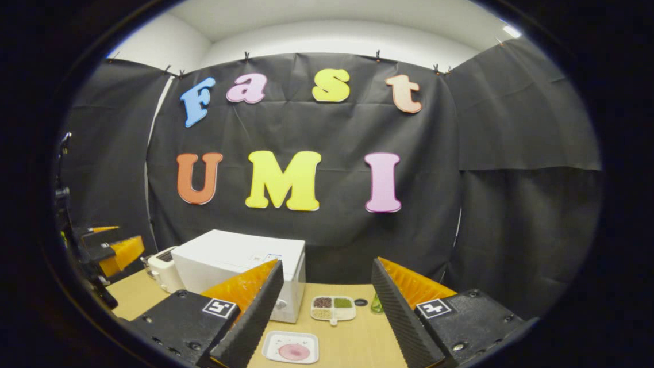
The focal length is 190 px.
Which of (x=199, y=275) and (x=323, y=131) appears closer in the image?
(x=199, y=275)

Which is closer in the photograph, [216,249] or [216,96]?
[216,249]

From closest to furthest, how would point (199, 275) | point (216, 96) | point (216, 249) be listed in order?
1. point (199, 275)
2. point (216, 249)
3. point (216, 96)

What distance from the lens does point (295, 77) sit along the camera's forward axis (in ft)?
2.870

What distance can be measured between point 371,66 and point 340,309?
137.7 cm

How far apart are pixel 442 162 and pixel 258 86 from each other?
1.095 m

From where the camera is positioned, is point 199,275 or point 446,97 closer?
point 199,275

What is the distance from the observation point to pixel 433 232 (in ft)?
2.704

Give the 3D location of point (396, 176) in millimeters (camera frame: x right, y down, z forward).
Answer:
(338, -45, 846)

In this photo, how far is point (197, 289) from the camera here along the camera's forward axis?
395 millimetres

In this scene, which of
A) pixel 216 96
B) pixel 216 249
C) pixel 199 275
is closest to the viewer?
pixel 199 275

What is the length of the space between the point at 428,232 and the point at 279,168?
849 millimetres

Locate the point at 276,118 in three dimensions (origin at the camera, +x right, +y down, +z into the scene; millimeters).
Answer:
(-261, -389, 874)

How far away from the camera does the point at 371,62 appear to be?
86.6 centimetres

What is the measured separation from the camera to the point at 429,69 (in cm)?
81.8

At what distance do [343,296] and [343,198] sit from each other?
1.653 ft

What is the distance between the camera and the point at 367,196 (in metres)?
0.858

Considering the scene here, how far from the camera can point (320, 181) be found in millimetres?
872

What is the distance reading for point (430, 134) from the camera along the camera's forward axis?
32.63 inches

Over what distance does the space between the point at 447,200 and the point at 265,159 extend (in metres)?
0.969

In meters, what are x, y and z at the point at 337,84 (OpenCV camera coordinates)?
(0.061, -0.625, 0.882)

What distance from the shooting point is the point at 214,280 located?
401 mm

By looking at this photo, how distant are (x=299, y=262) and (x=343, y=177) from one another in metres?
0.488
